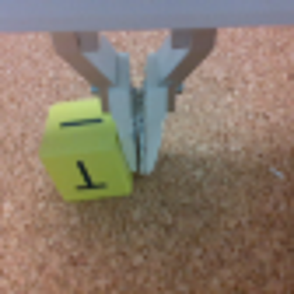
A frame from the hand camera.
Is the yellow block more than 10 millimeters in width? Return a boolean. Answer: True
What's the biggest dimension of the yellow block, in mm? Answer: 48
